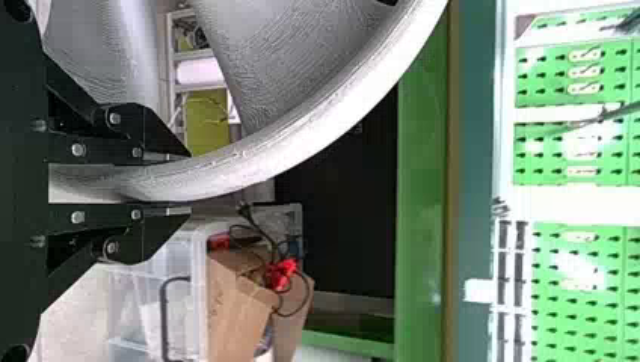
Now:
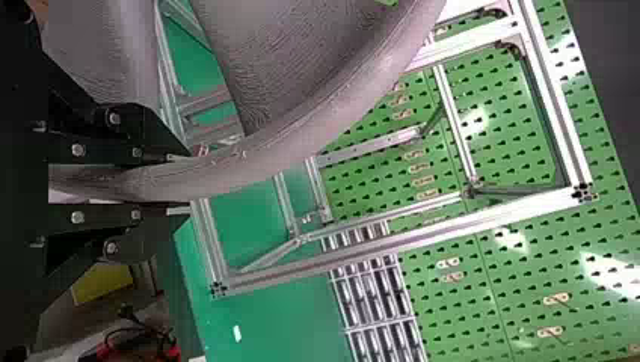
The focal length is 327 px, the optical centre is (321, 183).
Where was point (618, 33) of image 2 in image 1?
out of view
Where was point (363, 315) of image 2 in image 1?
hidden
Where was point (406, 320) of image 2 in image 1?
[520, 313]
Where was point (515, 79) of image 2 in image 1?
out of view
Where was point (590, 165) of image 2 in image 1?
out of view
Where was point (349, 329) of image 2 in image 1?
hidden
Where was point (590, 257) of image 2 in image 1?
out of view
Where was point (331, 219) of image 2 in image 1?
hidden
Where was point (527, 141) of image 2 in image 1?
out of view
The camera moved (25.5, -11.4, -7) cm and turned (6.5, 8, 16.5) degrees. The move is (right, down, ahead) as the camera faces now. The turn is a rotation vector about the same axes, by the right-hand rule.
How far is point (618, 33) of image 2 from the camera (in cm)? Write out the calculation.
Match in image 1: out of view, so can't triangulate
Estimated depth ≈ 108.5 cm
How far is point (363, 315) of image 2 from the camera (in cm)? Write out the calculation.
Match in image 1: hidden, so can't triangulate
Estimated depth ≈ 103.0 cm
